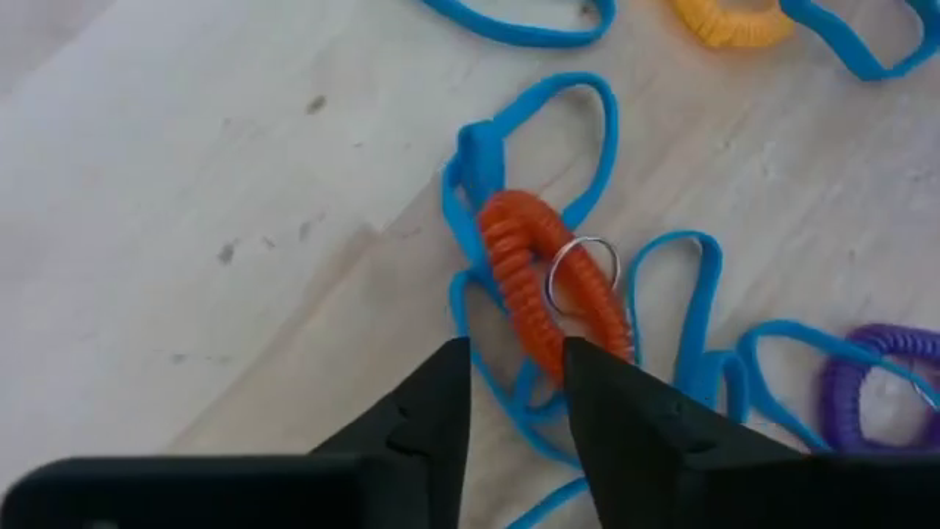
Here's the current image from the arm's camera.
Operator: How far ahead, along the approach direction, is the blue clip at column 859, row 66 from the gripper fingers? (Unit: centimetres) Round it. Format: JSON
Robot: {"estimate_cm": 7}
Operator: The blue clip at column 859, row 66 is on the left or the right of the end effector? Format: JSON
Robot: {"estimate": "right"}
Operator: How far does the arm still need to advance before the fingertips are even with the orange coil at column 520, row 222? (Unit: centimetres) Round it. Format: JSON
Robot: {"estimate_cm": 2}
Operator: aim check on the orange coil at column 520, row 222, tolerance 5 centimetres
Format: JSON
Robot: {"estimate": true}
